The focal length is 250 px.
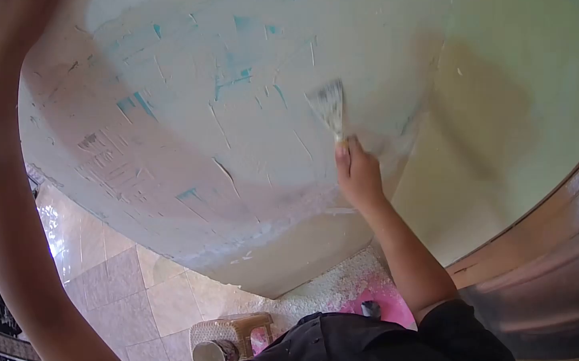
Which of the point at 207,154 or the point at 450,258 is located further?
the point at 450,258

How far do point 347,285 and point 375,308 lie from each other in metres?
0.234

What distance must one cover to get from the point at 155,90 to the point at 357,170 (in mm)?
309

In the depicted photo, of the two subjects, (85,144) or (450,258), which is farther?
(450,258)

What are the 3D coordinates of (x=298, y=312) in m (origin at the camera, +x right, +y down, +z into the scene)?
(0.054, 0.809, 1.332)

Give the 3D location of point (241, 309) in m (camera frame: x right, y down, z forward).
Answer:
(-0.304, 0.847, 1.417)

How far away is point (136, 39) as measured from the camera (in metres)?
0.157

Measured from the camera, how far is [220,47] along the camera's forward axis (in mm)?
210

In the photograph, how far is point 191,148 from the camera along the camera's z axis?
11.30 inches

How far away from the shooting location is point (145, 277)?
158.9cm

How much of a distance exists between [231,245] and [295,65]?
0.419 meters

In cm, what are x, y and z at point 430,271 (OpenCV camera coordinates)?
(22.8, 15.2, 33.1)

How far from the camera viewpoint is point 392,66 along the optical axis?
351 millimetres

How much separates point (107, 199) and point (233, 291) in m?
1.430

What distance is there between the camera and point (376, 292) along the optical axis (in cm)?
134.6

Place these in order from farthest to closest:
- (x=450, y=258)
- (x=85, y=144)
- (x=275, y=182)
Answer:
(x=450, y=258) → (x=275, y=182) → (x=85, y=144)

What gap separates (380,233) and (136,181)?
0.371 metres

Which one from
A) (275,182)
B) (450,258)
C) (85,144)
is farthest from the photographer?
(450,258)

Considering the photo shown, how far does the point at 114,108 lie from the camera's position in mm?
192

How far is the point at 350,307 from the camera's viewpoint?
1309 millimetres

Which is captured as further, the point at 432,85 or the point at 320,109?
the point at 432,85

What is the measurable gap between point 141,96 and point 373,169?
1.139ft

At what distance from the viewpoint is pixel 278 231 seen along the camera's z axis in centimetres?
60.2
